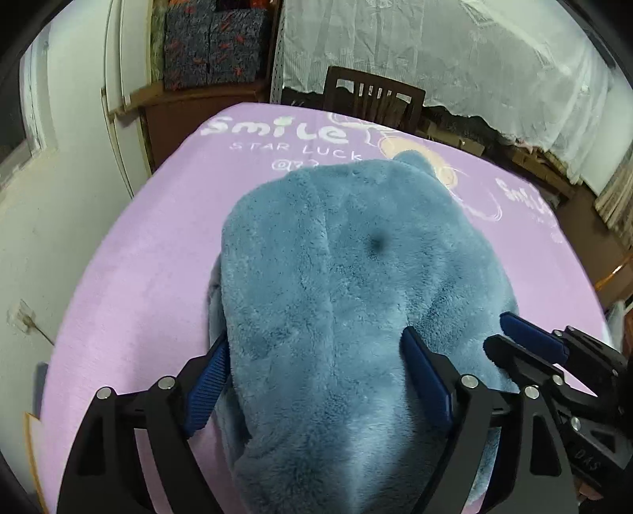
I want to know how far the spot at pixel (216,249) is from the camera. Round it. Approximately 19 cm.
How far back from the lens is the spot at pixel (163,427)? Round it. Approximately 5 cm.
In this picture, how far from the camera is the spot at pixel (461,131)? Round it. Approximately 89 cm.
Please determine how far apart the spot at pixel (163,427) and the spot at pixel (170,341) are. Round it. Approximately 10 cm.
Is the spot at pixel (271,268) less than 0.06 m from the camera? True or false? False.
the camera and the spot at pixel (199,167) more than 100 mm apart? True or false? True.
